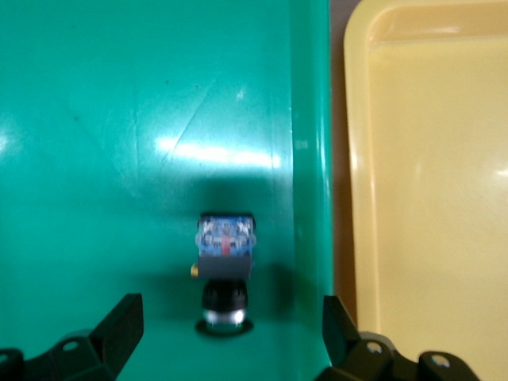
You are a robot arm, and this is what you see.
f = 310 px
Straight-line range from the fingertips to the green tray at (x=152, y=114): 13.3 centimetres.
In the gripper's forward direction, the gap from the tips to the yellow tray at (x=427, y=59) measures 6.6 centimetres.
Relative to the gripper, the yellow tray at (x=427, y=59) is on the right.
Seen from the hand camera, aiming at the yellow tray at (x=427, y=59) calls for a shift up.
